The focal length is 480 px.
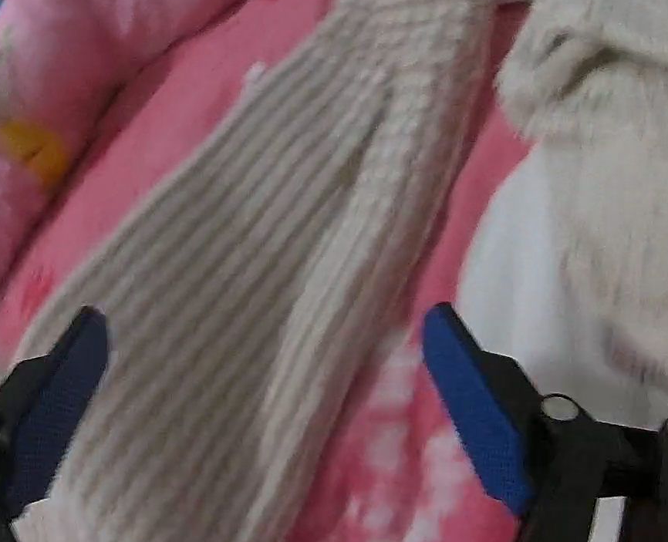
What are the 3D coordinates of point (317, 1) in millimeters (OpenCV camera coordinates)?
(-8, -219, 347)

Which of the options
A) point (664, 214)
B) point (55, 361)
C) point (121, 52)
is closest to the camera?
point (55, 361)

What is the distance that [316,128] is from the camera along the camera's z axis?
0.246 metres

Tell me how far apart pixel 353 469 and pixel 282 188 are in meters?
0.142

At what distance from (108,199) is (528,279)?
43.2 cm

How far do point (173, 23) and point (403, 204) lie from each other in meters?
0.391

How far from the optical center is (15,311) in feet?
1.807

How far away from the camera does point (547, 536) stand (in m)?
0.055

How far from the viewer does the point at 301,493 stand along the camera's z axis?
0.206 meters

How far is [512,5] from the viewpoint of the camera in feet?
0.727

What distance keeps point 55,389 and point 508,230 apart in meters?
0.183

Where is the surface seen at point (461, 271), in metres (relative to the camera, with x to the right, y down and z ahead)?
(0.058, 0.001, 0.214)

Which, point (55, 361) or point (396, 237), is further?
point (396, 237)

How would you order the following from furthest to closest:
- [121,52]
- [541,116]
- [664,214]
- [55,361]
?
[121,52] > [541,116] > [664,214] > [55,361]

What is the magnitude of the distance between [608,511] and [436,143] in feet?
0.594

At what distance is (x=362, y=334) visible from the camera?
8.54 inches

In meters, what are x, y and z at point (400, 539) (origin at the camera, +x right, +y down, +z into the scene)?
(0.033, 0.121, 0.188)

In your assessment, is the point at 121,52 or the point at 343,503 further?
the point at 121,52

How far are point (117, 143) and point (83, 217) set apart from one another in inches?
3.76

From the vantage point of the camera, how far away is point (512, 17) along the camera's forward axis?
22.3 cm

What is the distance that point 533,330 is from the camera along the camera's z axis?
7.16 inches

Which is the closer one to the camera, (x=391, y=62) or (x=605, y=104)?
(x=605, y=104)

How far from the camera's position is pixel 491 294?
0.200 m
